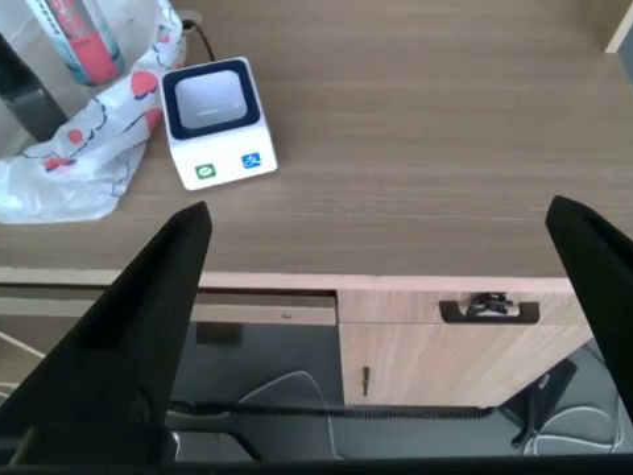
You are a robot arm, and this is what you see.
Out of the point at x=598, y=48 and the point at x=272, y=206, the one further from the camera is the point at x=598, y=48.
Measured from the camera, the point at x=322, y=60 is 56 centimeters away.
The point at x=322, y=60 and the point at x=272, y=206 are 24 centimeters apart.
The distance from the camera to the point at x=607, y=60 exceeds that to the point at x=222, y=213 by 12 centimeters.
Relative to the camera, the point at x=578, y=103 sits at a depth of 52 centimeters.
The estimated depth of the point at x=547, y=317 from the camera is 50 centimeters.
A string stretched from the point at x=547, y=317 to the point at x=598, y=48 would measure 38 centimeters.
